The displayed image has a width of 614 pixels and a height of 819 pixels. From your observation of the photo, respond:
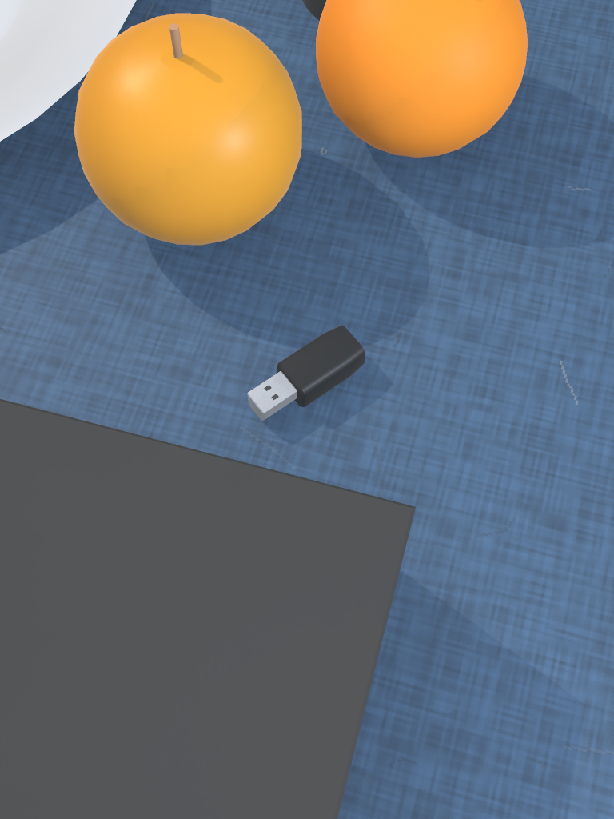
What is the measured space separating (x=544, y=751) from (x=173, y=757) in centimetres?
10.0

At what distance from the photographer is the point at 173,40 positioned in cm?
28.1

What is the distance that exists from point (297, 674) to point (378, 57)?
6.89 inches

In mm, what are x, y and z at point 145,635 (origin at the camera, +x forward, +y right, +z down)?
(232, -35, 49)

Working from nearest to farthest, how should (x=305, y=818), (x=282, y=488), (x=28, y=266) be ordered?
(x=305, y=818), (x=282, y=488), (x=28, y=266)

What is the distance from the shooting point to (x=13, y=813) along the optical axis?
217 millimetres

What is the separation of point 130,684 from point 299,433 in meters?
0.101

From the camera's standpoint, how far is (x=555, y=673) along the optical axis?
27.7 cm

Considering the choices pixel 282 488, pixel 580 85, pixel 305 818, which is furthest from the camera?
pixel 580 85

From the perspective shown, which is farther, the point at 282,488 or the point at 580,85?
the point at 580,85

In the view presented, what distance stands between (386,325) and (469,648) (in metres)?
0.099

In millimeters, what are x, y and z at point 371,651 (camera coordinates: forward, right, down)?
(231, 14, 52)

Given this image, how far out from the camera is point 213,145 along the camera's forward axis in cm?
28.6

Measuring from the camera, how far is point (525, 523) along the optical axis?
29.5cm

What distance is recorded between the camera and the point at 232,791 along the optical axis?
219mm

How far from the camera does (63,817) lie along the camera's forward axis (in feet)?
0.710

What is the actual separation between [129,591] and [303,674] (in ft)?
0.140

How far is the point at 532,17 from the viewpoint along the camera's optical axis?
376 mm

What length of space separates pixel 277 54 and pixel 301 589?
0.209m

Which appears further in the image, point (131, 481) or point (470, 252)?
point (470, 252)

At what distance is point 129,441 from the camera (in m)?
0.252

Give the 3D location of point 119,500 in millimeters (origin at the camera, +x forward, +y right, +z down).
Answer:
(246, -43, 21)
